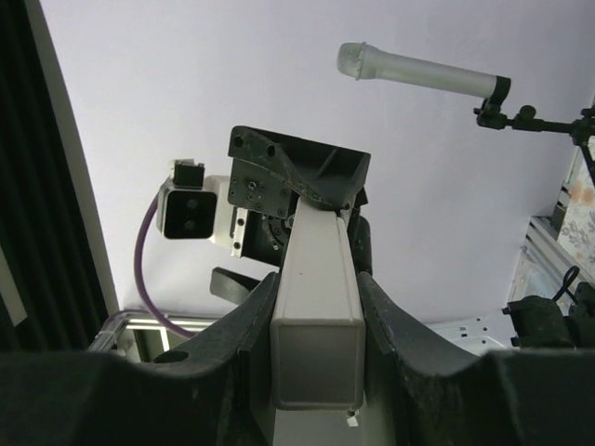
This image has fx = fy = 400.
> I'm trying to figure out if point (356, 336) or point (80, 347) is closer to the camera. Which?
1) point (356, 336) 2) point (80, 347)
1
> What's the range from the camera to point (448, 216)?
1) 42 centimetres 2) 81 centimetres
2
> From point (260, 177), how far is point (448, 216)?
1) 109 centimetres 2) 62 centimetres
2
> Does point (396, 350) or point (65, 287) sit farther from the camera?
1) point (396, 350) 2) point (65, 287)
2
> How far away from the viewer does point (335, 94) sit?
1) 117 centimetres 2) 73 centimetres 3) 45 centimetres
2
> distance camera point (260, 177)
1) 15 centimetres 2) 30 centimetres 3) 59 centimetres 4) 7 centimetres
2
